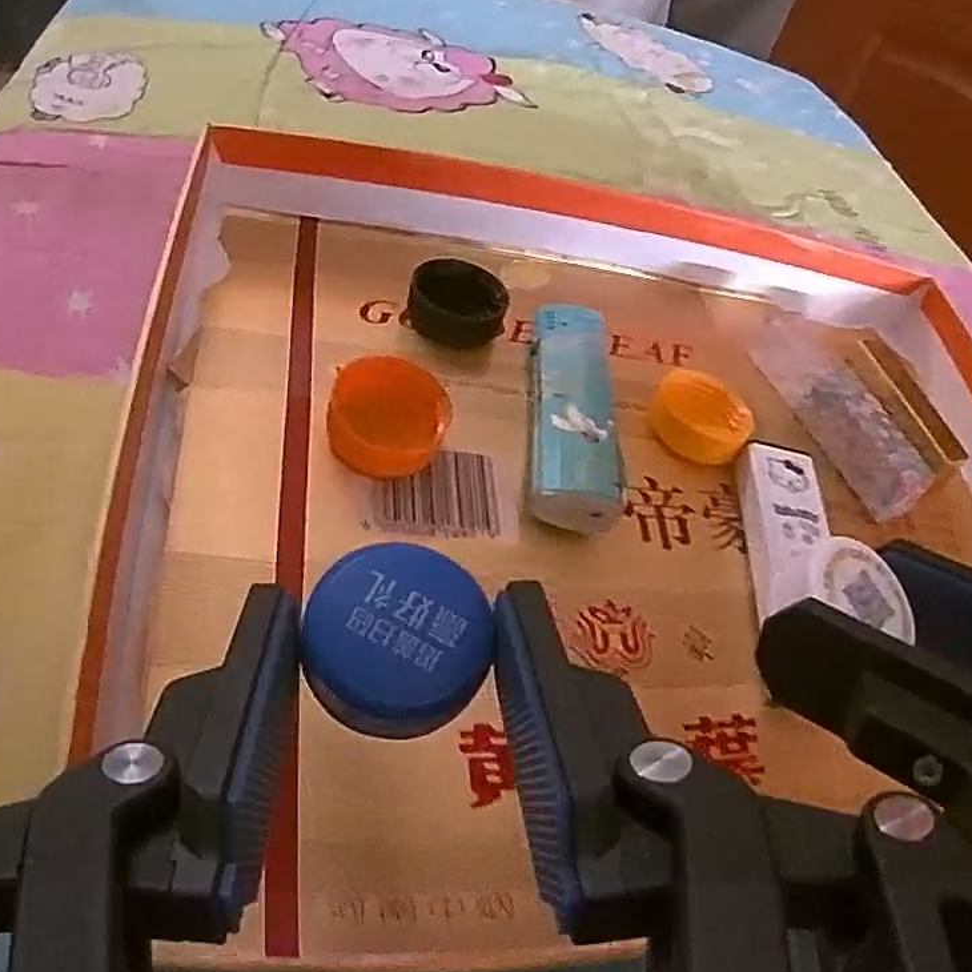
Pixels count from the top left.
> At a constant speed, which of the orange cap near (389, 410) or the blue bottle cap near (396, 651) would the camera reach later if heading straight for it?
the orange cap
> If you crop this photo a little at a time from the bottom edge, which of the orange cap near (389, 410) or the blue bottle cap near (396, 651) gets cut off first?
the blue bottle cap
